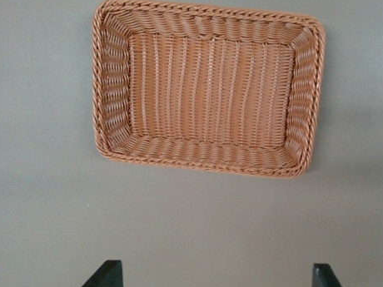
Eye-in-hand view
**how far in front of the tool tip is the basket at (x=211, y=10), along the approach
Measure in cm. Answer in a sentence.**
Counting only the direction the gripper points, the basket at (x=211, y=10) is ahead of the jaw tips by 32.3 cm.

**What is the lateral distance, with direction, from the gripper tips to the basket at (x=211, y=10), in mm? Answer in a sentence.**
Centering the tool tip on the basket at (x=211, y=10) calls for a sideways translation of 28 mm left.

